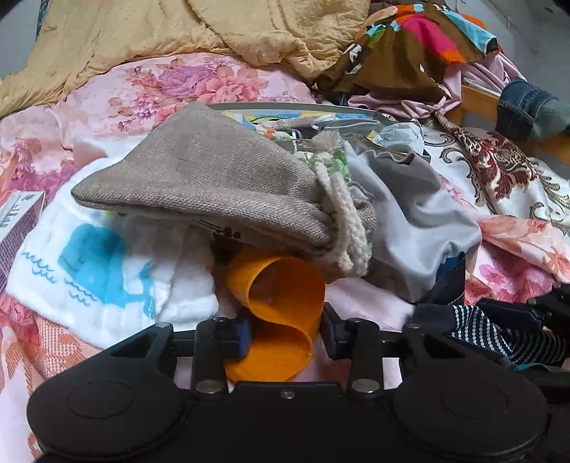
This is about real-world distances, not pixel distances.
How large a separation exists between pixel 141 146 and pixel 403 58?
545 millimetres

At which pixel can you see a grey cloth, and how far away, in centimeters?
(420, 228), 16.6 centimeters

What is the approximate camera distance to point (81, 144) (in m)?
0.147

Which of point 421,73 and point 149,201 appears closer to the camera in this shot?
point 149,201

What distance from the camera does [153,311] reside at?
115 mm

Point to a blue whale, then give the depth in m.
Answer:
[106,270], 0.113 m

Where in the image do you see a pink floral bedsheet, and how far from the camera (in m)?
(200, 82), 0.494 m

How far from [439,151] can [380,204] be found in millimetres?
317

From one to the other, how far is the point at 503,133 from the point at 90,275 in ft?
1.837

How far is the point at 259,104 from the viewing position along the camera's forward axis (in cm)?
46.8

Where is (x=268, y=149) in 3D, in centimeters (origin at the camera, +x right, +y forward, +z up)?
(-1.0, 13.2, 5.0)

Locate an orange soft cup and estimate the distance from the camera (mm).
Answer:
(281, 303), 125 mm

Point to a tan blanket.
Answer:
(177,28)

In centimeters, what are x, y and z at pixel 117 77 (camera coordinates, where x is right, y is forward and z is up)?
(-40.1, 43.3, 39.4)

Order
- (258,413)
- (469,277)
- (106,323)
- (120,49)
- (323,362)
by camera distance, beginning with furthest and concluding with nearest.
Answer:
(120,49), (469,277), (323,362), (106,323), (258,413)

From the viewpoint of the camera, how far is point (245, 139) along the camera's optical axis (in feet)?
0.447

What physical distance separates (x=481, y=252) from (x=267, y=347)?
230mm

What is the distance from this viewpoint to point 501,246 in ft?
0.655

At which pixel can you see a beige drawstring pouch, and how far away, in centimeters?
(206, 188), 11.0 centimeters

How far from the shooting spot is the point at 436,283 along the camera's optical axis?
14.4 centimetres

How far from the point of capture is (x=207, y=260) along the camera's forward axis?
0.454ft

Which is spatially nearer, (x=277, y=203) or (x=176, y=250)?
(x=277, y=203)

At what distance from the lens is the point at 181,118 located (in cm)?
13.7
